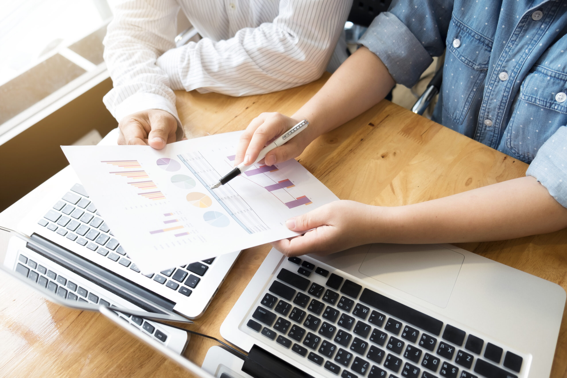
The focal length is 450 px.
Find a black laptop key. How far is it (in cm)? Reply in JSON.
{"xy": [401, 311], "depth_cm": 44.8}
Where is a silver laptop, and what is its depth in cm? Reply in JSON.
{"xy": [394, 315], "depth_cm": 44.6}
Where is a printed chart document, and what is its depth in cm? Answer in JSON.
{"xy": [186, 202], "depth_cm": 49.8}
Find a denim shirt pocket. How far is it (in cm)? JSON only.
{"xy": [463, 69], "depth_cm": 62.1}
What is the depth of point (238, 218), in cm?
49.2
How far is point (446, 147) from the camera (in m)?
0.591
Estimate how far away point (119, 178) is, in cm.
50.2
